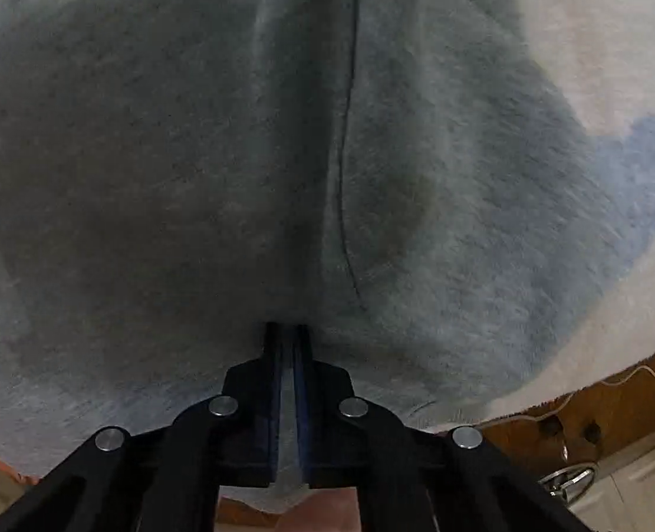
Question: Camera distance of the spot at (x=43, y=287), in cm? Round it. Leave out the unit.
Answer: 11

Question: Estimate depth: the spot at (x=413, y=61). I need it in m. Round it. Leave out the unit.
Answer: 0.09

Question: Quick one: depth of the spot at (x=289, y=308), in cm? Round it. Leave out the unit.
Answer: 11

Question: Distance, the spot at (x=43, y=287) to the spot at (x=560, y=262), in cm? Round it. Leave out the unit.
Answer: 20

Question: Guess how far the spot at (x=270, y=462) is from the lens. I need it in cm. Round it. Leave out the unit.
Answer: 6

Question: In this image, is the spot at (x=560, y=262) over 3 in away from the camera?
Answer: yes

